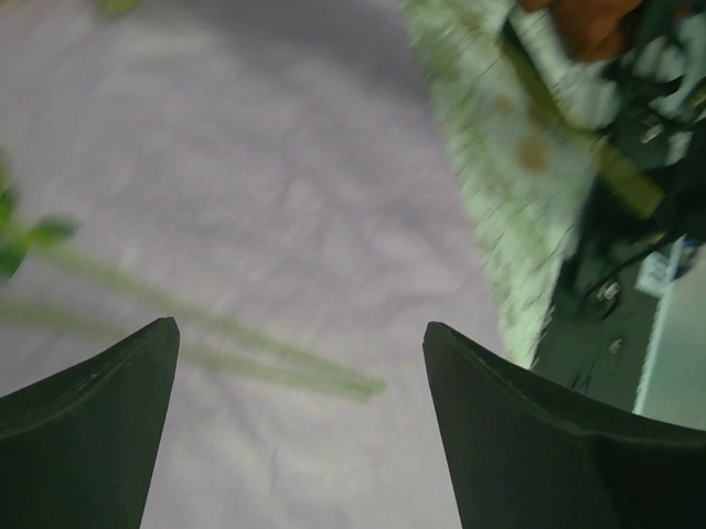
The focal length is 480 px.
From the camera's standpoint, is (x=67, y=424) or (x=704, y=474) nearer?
(x=704, y=474)

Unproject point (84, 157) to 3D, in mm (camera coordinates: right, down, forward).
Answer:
(-199, -80, 333)

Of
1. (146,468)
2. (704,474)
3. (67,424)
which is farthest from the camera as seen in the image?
(146,468)

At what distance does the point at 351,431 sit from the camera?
0.385m

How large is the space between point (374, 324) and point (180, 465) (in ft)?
0.610

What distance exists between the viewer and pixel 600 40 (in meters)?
0.482

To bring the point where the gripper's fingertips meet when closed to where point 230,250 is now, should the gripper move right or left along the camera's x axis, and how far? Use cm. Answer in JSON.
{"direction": "left", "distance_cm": 8.1}

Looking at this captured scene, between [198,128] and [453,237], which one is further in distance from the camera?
[453,237]

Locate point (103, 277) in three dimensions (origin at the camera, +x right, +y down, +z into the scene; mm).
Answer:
(-182, 9, 329)

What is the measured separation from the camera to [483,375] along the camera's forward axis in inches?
4.04

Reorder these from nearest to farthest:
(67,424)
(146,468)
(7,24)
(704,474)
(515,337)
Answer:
1. (704,474)
2. (67,424)
3. (146,468)
4. (7,24)
5. (515,337)

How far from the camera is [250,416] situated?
35.7 cm

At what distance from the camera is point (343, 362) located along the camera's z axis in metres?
0.388

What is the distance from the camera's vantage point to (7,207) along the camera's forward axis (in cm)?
31.0

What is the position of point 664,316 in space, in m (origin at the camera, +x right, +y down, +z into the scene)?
(0.315, 0.053, 0.507)

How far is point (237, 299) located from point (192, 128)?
139 millimetres

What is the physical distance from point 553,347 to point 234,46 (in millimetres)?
390

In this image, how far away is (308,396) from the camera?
14.74 inches

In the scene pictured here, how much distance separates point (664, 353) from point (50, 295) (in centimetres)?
56.3

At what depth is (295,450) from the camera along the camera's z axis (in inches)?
14.44

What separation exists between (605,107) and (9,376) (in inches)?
22.96

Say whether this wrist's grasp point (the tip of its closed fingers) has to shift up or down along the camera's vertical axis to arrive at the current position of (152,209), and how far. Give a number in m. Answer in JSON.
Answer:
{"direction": "up", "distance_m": 0.062}

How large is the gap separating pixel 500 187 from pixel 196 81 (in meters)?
0.285

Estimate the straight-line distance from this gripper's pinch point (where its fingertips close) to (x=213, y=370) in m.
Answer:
0.230

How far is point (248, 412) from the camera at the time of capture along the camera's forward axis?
35.7 cm

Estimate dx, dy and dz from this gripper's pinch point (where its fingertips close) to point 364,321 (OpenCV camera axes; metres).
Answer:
(0.024, 0.027, 0.249)

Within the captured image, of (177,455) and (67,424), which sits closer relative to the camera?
(67,424)
